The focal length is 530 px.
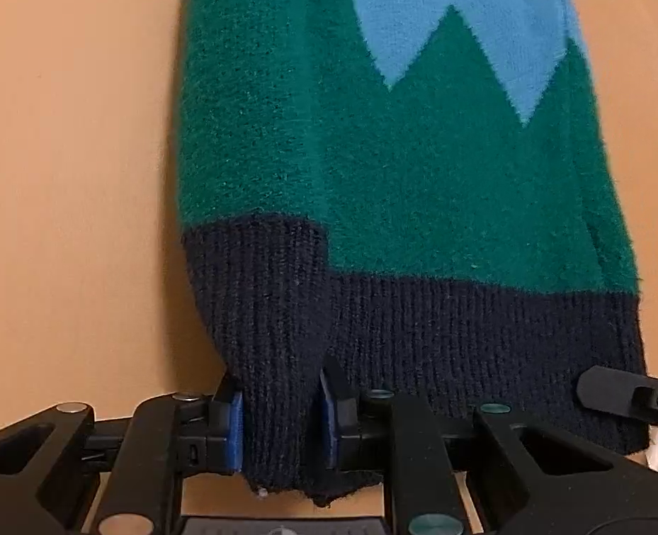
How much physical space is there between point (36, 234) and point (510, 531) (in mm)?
188

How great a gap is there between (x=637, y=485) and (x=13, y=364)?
197 mm

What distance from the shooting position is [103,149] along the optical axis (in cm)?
19.8

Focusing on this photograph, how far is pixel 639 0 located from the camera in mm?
469

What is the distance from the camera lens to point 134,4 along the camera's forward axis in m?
0.210

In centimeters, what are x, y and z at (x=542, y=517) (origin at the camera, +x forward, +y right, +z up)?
(6.5, 3.1, -3.5)

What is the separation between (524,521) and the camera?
0.065 m

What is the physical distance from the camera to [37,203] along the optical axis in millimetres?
183

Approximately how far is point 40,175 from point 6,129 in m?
0.025

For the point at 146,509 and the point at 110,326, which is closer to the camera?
the point at 146,509

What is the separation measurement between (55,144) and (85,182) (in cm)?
2.0

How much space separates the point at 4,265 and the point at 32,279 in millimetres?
13

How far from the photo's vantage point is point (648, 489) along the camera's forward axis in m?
0.067

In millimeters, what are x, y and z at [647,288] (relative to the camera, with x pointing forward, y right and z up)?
(386, 267, -19)

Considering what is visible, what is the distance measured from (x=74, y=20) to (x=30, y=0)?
0.025m

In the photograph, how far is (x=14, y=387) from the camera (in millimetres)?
172

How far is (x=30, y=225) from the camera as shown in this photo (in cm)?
18.1

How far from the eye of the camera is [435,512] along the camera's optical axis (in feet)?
0.226

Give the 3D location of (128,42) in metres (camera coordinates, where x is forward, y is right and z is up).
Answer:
(0.207, -0.087, 0.099)
